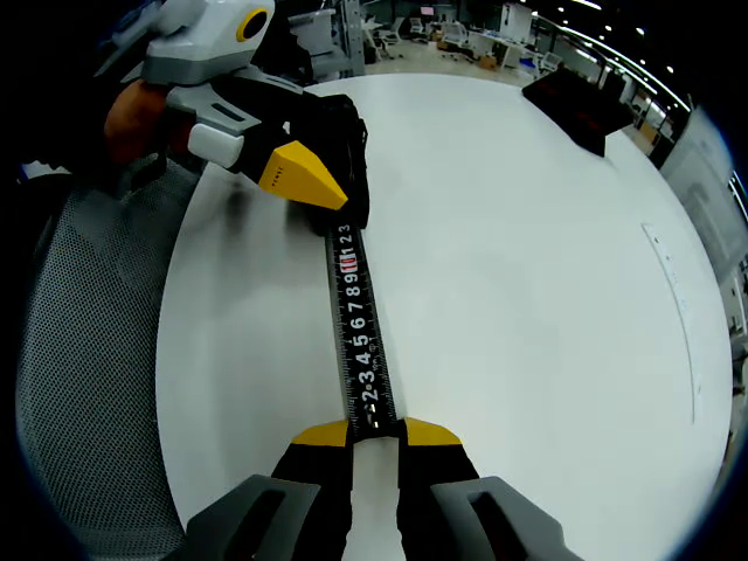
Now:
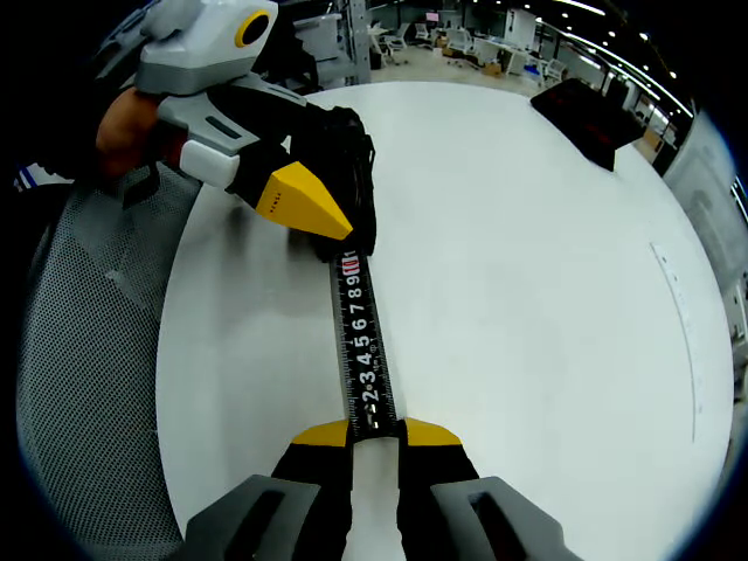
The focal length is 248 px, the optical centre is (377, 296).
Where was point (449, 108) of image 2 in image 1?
[442, 98]
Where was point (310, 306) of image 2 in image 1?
[307, 280]
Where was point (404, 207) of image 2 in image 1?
[398, 188]
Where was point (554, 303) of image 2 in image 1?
[544, 277]
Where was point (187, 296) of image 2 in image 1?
[187, 277]
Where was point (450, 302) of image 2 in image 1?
[442, 274]
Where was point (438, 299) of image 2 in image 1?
[430, 272]
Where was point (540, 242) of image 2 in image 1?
[530, 221]
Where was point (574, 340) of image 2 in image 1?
[565, 314]
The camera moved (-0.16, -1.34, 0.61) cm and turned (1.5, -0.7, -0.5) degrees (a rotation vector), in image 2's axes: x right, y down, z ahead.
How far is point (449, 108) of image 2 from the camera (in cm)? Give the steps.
Match in image 1: (442, 98)
Lens distortion: too large to triangulate
Depth ≈ 28.8 cm
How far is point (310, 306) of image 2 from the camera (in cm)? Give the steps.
Match in image 1: (307, 280)
Lens distortion: small
Corrected for the turn = (307, 280) rotated by (-1.5, 0.7, 0.5) degrees = (310, 286)
Disparity in y = 286 - 306 = -20 px
Pixels from centre = 286 - 296 = -10 px
Depth = (focal length × move down - pixels from centre × move ahead) / disparity = (248 × (-1.34) - (-10) × 0.61) / (-20) = (-332.32 - (-6.1)) / (-20) = -326.22 / (-20) = 16.3 cm
